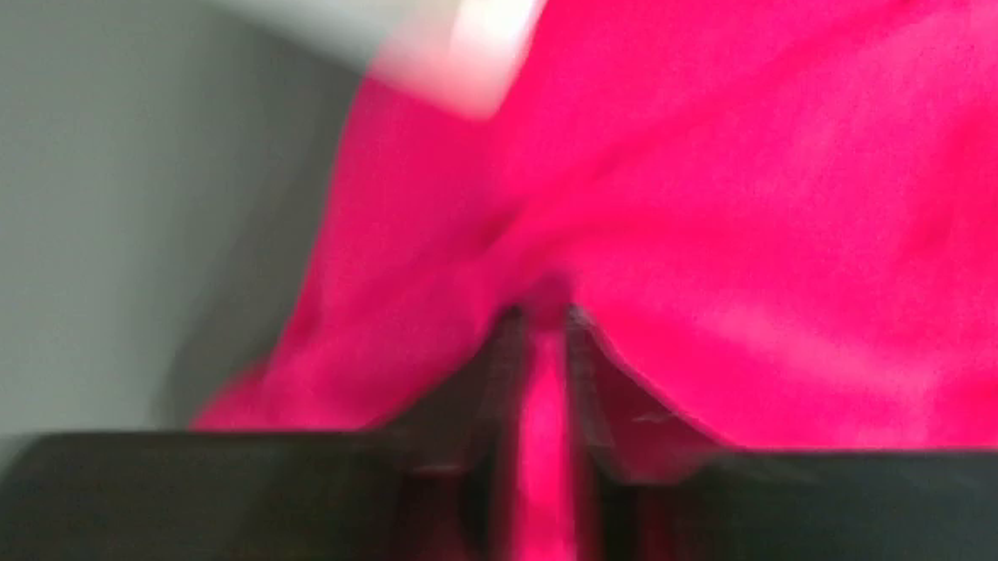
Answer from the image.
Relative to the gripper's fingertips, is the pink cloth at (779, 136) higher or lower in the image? The pink cloth at (779, 136) is higher in the image.
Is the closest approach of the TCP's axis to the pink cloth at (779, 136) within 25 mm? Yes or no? No.
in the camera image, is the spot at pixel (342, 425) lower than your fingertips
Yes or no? Yes.
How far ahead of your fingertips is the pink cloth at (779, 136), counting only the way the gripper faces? 24 mm in the pointing direction.
